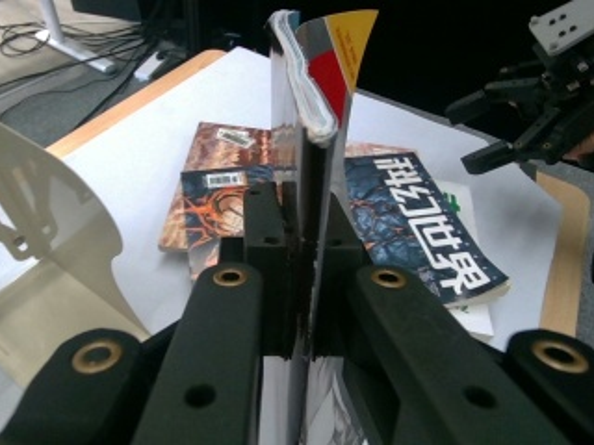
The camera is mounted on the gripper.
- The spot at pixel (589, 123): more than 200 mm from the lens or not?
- yes
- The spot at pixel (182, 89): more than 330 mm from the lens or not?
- yes
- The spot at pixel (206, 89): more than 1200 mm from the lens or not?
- no
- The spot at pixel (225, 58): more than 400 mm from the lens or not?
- yes
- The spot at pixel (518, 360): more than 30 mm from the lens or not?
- yes
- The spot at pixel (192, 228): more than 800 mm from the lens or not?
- no
